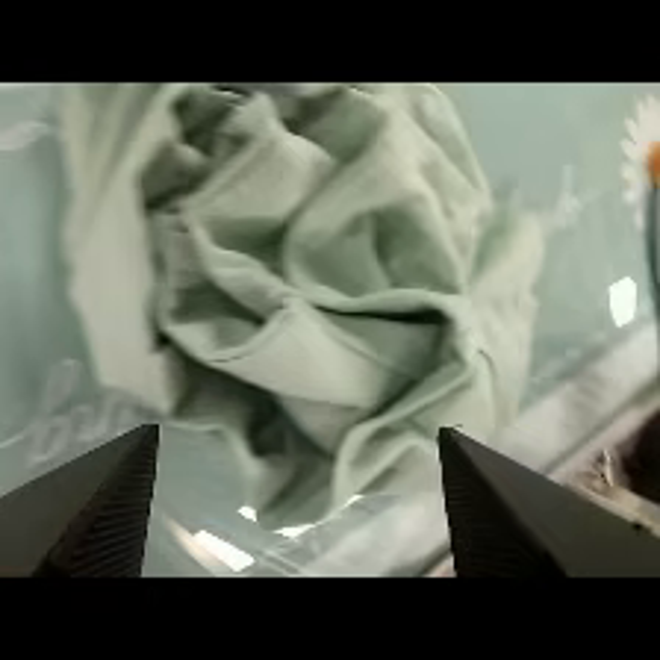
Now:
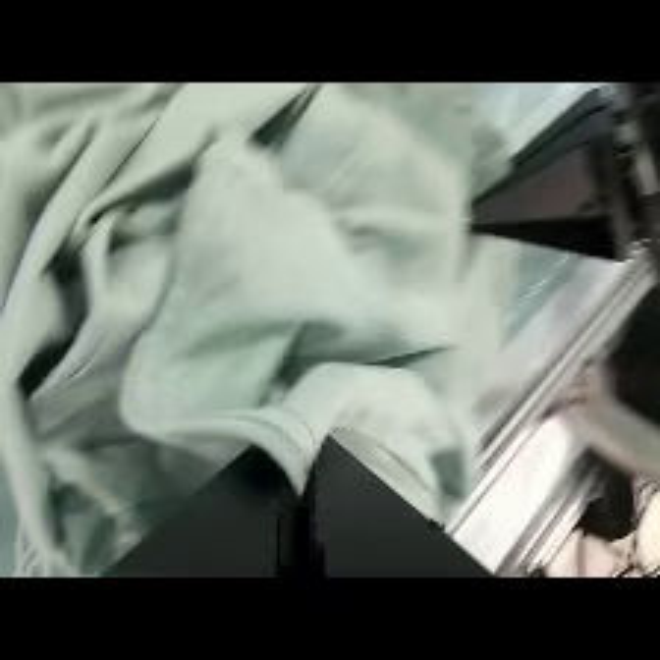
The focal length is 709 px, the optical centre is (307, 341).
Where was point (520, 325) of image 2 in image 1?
[531, 402]
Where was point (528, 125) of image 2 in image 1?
[541, 213]
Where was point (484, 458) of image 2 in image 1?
hidden
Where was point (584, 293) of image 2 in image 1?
[597, 400]
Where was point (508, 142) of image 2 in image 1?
[521, 216]
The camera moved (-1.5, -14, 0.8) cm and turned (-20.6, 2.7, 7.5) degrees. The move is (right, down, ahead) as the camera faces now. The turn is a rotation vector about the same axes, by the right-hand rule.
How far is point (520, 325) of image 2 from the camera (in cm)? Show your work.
Match in image 1: (531, 402)
Lens distortion: small
With the camera's turn undone = (531, 402) rotated by (20.6, -2.7, -7.5) degrees = (492, 114)
Disparity in y = 114 - 325 = -211 px
Pixels from centre = 114 - 341 = -227 px
Depth = (focal length × move down - pixels from centre × move ahead) / disparity = (709 × (-14) - (-227) × 0.8) / (-211) = (-9926 - (-181.6)) / (-211) = -9744.4 / (-211) = 46.2 cm
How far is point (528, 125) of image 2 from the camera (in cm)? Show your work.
Match in image 1: (541, 213)
Lens distortion: small
With the camera's turn undone = (541, 213) rotated by (20.6, -2.7, -7.5) degrees = (498, -111)
Disparity in y = -111 - 125 = -236 px
Pixels from centre = -111 - 341 = -452 px
Depth = (focal length × move down - pixels from centre × move ahead) / disparity = (709 × (-14) - (-452) × 0.8) / (-236) = (-9926 - (-361.6)) / (-236) = -9564.4 / (-236) = 40.5 cm
